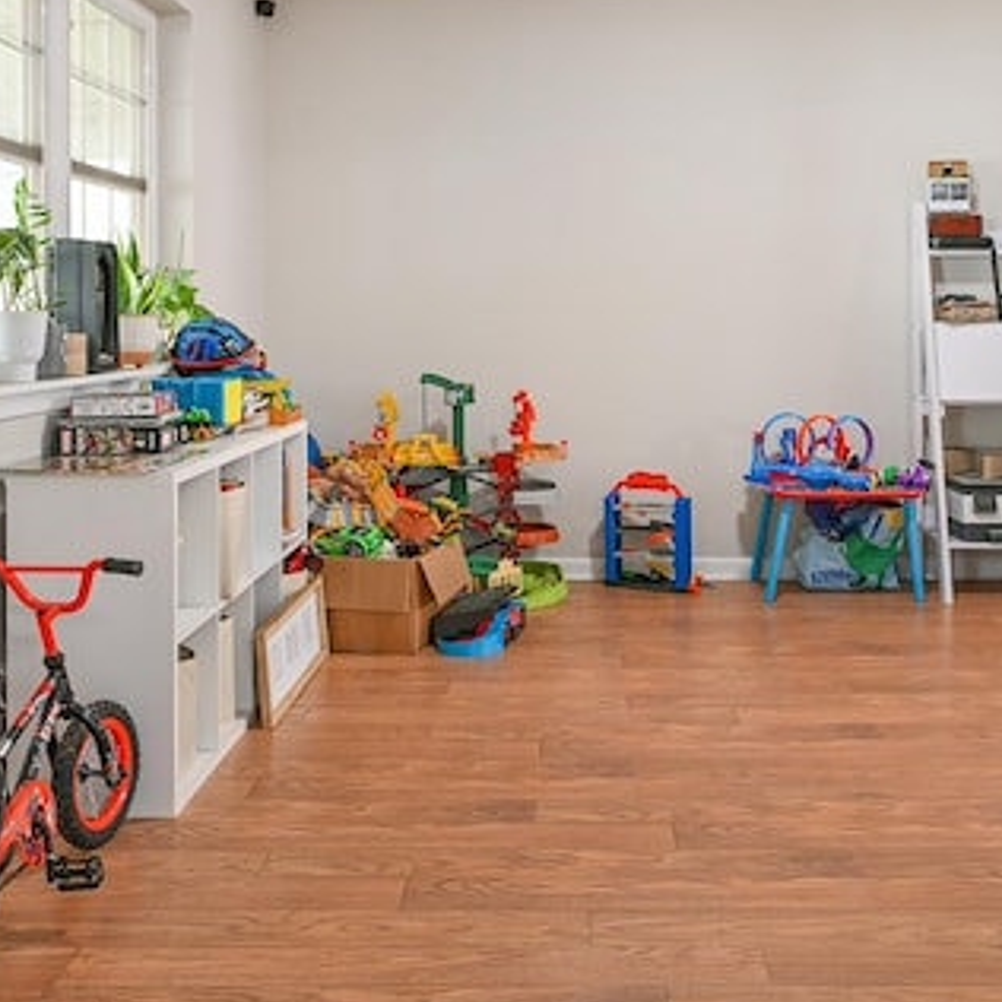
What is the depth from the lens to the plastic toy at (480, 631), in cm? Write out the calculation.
Edge pixels: (439, 617), (524, 617)
Physical size parallel to the image plane ≈ 28.9 cm
Size in pixels = 524 − 439 = 85 px
Focal length ≈ 1390 px
Depth = focal length × physical size / size in pixels = 1390 × 28.9 / 85 = 472.6 cm
